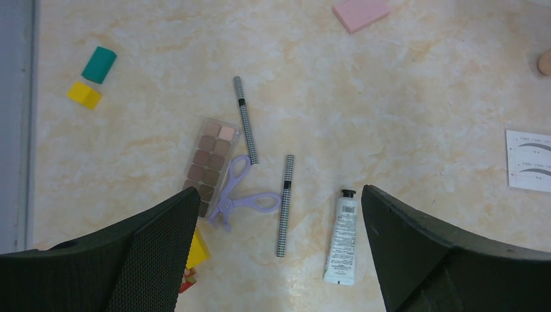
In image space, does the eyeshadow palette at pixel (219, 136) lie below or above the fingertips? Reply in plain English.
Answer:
The eyeshadow palette at pixel (219, 136) appears above the fingertips in the picture.
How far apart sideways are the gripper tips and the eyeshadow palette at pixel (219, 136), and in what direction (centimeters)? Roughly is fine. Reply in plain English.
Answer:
8 centimeters left to line up with the eyeshadow palette at pixel (219, 136).
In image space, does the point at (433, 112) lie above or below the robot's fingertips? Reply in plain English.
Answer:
In the picture, the point at (433, 112) is above the robot's fingertips.
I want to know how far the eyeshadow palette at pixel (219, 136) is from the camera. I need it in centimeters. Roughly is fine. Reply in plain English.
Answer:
Its depth is about 38 centimeters.
